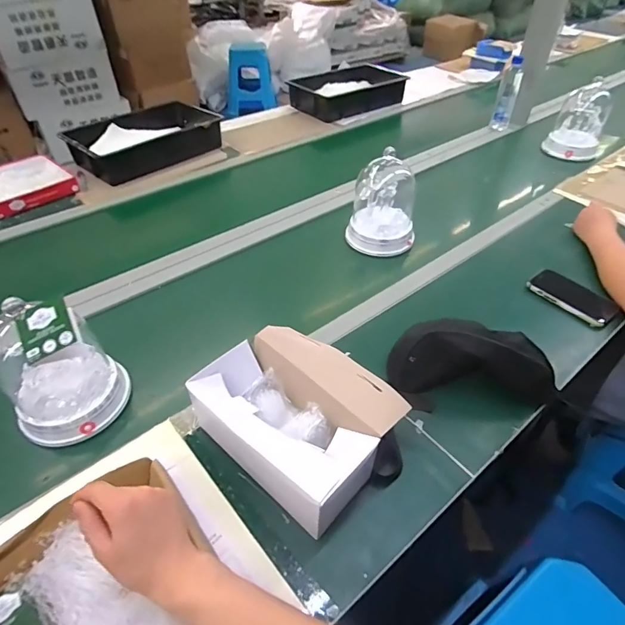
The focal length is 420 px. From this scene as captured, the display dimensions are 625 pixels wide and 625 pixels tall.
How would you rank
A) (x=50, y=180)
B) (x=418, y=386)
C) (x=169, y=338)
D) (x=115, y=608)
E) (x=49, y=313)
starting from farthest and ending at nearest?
1. (x=50, y=180)
2. (x=169, y=338)
3. (x=418, y=386)
4. (x=49, y=313)
5. (x=115, y=608)

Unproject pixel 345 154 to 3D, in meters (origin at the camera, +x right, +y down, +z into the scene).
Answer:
(0.115, -0.560, 1.470)

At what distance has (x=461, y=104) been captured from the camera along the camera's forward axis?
1.77 meters

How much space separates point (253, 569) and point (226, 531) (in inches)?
2.14

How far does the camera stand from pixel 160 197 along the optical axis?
123.6cm

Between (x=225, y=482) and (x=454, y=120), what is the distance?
70.87 inches

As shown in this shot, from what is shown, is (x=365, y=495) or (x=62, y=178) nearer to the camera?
(x=365, y=495)

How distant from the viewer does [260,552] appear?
0.49 metres

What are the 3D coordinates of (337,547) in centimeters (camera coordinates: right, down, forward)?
(2.9, 27.8, 49.0)

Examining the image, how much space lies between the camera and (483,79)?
1.78m

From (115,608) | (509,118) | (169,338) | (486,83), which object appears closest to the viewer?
(115,608)

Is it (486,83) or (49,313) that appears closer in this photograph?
(49,313)

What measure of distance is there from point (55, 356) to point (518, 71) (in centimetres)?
147.7

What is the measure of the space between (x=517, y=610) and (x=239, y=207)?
1.27 meters

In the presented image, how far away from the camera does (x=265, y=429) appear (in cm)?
53.0

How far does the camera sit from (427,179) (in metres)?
1.45

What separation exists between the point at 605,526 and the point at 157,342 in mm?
1351

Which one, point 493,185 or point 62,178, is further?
point 493,185

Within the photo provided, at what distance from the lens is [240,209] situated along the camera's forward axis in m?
1.43

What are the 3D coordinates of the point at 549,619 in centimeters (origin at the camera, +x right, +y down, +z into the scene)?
(37.6, 48.7, 65.9)

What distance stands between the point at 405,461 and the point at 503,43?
1939 millimetres

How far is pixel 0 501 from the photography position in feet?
2.47

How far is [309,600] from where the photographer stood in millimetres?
453
